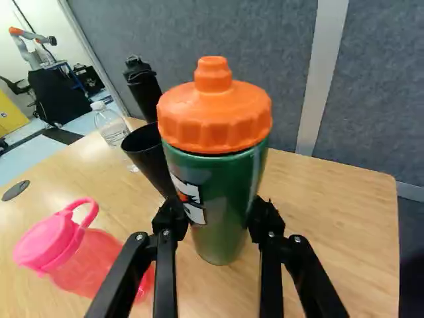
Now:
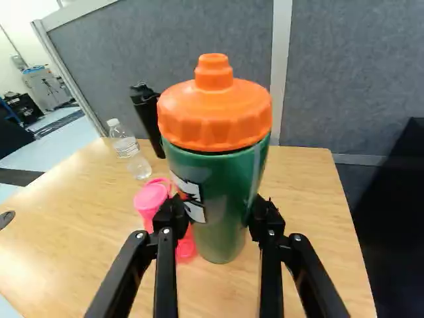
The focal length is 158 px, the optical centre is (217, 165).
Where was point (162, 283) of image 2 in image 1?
on the gripper
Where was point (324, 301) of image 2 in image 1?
on the gripper
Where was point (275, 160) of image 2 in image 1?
[298, 179]
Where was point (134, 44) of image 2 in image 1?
[139, 7]
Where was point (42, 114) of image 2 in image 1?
[104, 86]
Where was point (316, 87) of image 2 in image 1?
[393, 71]
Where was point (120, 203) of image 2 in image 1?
[104, 195]
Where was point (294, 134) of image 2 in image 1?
[339, 144]
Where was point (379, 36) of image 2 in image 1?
out of view
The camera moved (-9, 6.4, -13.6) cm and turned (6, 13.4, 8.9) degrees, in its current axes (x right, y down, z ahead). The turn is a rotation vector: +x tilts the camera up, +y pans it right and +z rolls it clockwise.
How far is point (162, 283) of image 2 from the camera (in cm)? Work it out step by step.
Match in image 1: it moves with the camera, so can't triangulate
Depth ≈ 8.8 cm
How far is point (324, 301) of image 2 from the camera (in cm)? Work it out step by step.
Match in image 1: it moves with the camera, so can't triangulate
Depth ≈ 8.0 cm
